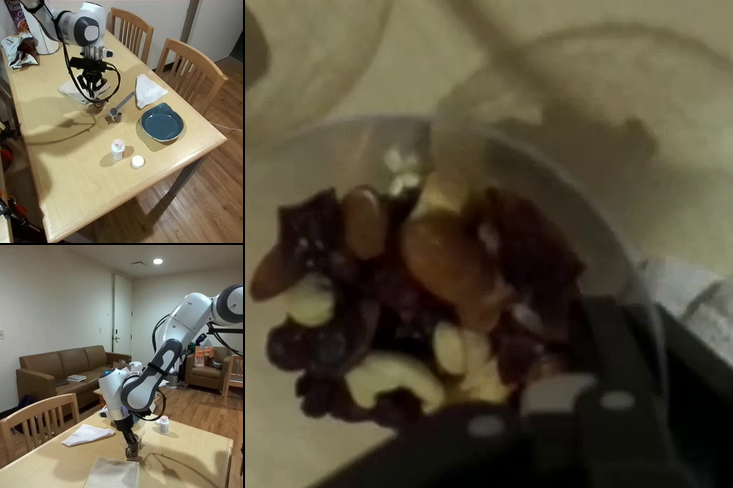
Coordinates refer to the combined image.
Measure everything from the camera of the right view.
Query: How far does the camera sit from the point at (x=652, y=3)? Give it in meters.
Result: About 0.233 m.
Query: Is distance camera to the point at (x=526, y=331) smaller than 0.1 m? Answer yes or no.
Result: No.
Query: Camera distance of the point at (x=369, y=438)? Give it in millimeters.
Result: About 227 mm.
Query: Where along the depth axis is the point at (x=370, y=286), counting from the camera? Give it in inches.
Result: About 7.0 in.
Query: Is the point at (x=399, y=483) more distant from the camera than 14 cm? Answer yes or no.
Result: No.
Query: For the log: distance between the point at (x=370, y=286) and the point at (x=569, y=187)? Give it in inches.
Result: About 2.7 in.
